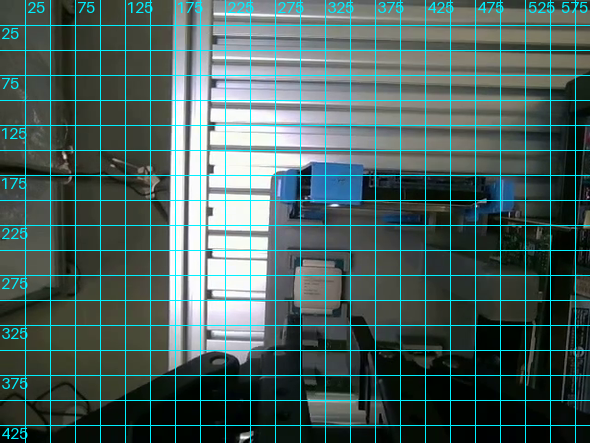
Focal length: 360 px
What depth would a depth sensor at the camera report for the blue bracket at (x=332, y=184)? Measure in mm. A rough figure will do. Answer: From where the picture was taken, the blue bracket at (x=332, y=184) is about 182 millimeters away.
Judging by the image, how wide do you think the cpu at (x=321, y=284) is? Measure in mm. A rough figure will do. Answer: The width across the cpu at (x=321, y=284) works out to 44 millimeters.
